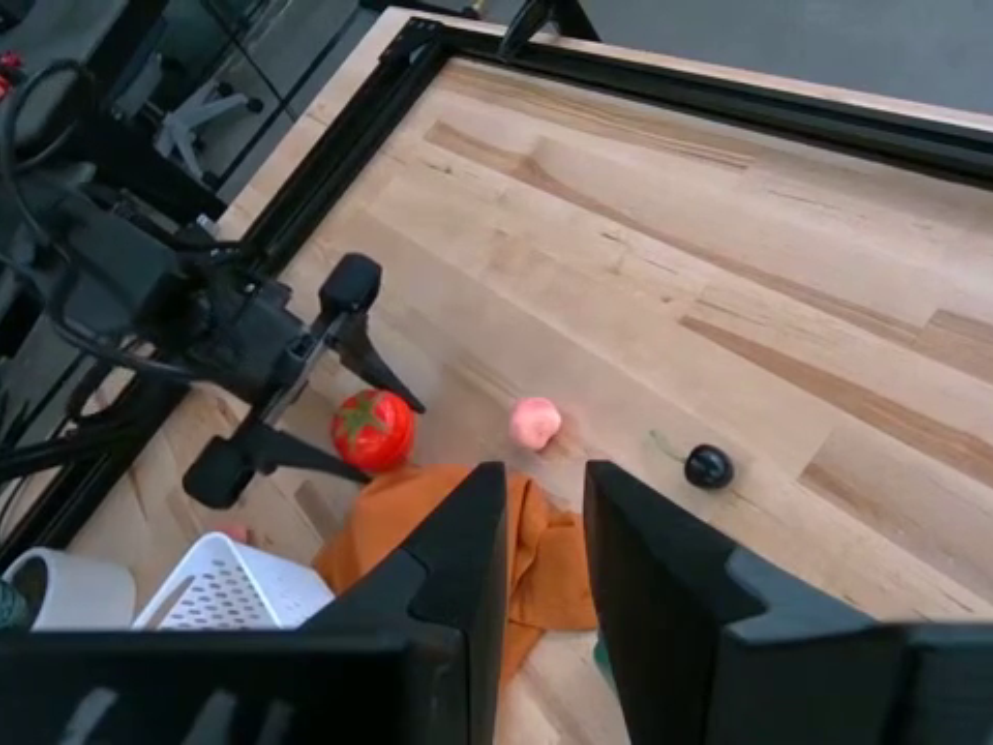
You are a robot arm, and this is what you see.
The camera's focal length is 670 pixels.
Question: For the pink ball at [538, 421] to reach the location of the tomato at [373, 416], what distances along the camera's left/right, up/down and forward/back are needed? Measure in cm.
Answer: left by 10.6 cm, then up by 0.1 cm, then forward by 1.8 cm

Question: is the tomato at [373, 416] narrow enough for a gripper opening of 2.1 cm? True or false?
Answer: false

